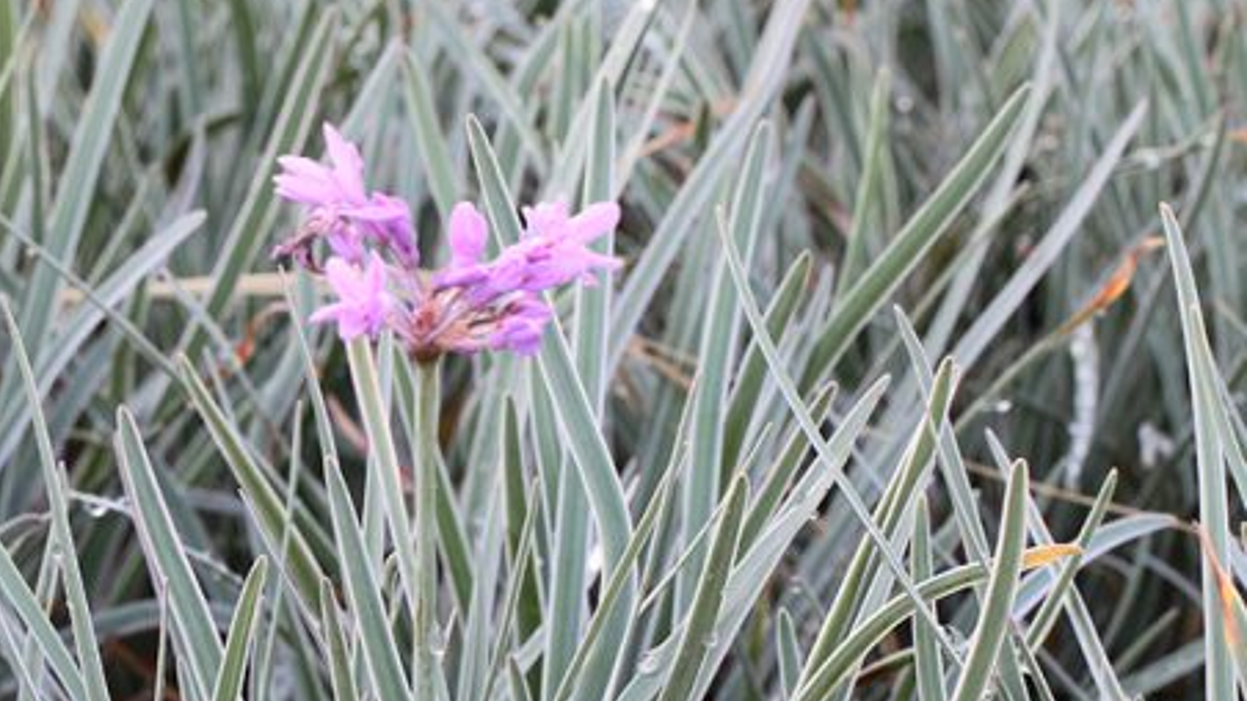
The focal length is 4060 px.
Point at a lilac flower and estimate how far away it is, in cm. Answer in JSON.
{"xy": [448, 291], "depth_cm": 74.0}
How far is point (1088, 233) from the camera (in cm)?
122.8
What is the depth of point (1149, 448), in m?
1.172
